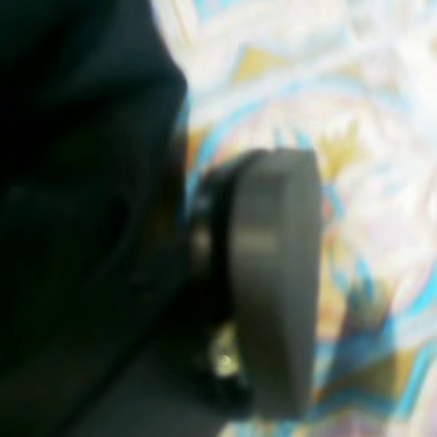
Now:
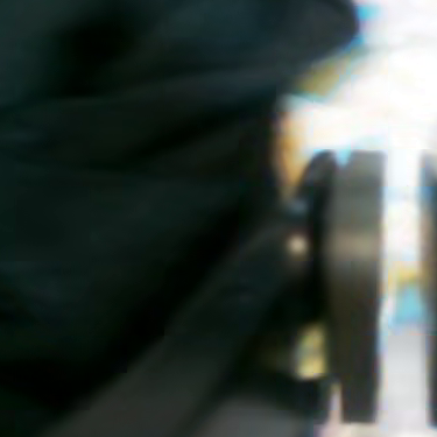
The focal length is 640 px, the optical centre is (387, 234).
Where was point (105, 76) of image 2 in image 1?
out of view
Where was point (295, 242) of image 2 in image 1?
on the gripper
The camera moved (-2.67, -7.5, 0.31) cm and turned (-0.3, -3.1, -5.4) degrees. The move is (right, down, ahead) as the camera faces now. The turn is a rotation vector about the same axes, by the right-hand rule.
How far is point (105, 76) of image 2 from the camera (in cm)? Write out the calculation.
Match in image 1: out of view, so can't triangulate
Estimated depth ≈ 20.0 cm
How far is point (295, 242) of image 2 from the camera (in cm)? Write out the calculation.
Match in image 1: it moves with the camera, so can't triangulate
Estimated depth ≈ 9.2 cm
